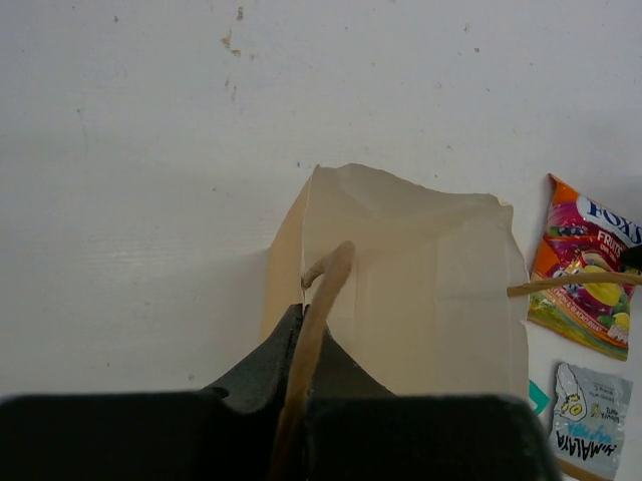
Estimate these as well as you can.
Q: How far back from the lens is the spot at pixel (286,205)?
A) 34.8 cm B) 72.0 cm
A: A) 34.8 cm
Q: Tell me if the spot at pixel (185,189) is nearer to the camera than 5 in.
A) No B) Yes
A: A) No
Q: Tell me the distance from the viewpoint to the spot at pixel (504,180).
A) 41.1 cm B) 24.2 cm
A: A) 41.1 cm
